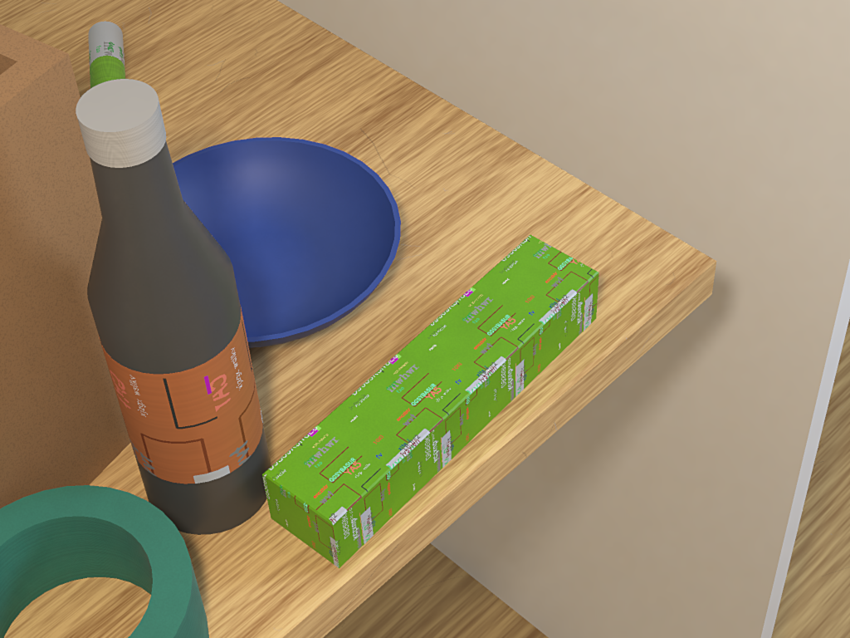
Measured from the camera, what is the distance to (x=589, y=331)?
77.8 centimetres

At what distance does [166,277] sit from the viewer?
0.59 m

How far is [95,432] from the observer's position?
28.04 inches

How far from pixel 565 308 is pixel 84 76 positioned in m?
0.37

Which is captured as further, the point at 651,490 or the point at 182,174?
the point at 651,490

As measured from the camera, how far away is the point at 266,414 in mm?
750

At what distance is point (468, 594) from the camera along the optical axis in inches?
63.81

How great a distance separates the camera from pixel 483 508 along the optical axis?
1519mm

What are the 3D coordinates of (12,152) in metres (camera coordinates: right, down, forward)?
(-0.159, -0.064, 0.588)

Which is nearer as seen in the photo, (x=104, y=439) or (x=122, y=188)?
(x=122, y=188)

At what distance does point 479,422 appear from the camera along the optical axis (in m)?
0.73

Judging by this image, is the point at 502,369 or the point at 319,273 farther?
the point at 319,273

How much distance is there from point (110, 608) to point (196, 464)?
78 mm

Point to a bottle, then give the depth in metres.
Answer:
(170,322), 0.600 metres

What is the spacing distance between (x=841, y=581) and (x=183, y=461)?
111.8cm

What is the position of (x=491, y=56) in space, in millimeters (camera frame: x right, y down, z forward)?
(48, -188, 1086)

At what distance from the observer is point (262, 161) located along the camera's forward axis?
84.1 centimetres

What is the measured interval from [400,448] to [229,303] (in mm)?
117
